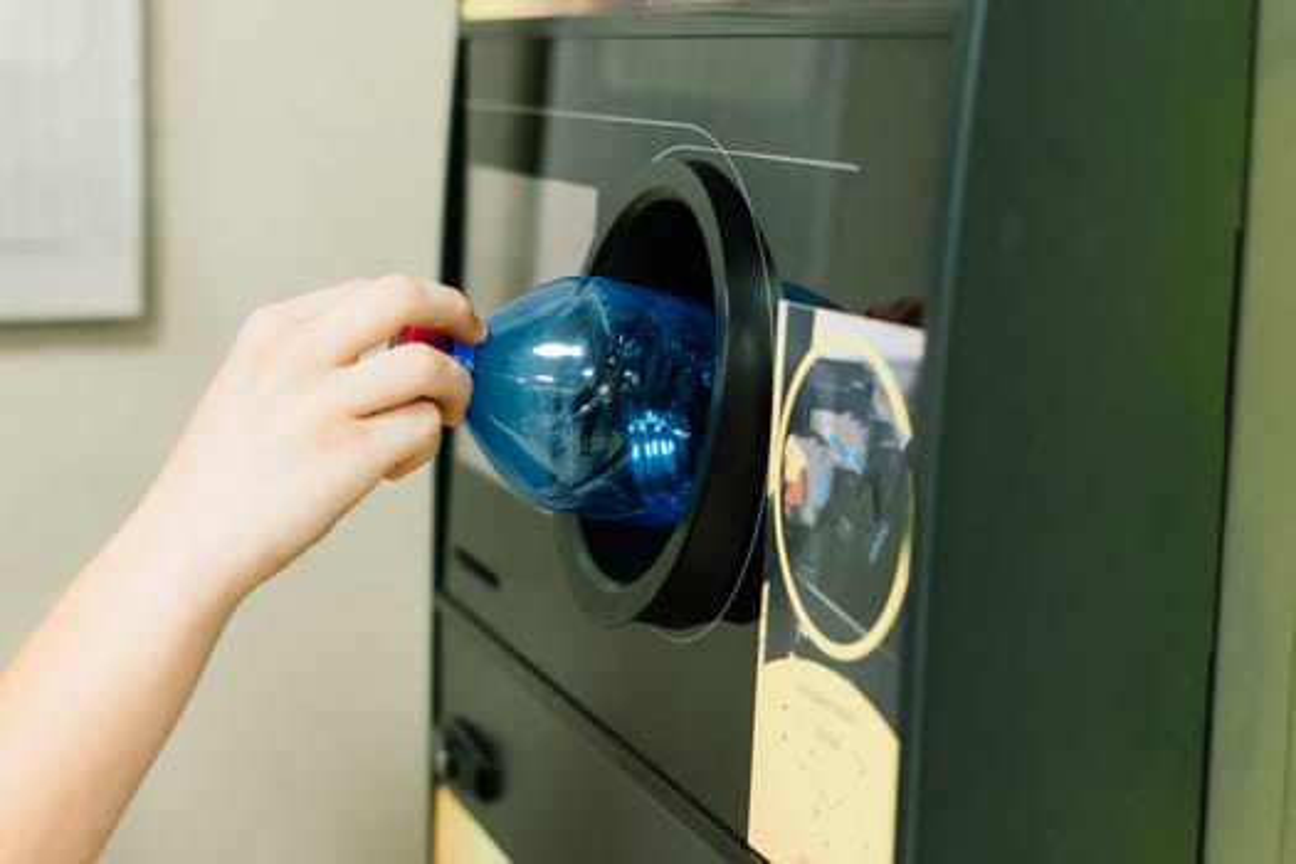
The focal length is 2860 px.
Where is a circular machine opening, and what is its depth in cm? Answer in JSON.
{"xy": [734, 425], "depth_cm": 97.4}
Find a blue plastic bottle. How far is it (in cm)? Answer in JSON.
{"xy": [593, 398], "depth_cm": 104.1}
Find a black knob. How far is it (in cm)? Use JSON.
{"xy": [467, 761], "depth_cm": 129.5}
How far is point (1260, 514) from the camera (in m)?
0.896
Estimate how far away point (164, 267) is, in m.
1.490
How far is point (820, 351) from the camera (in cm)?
93.8
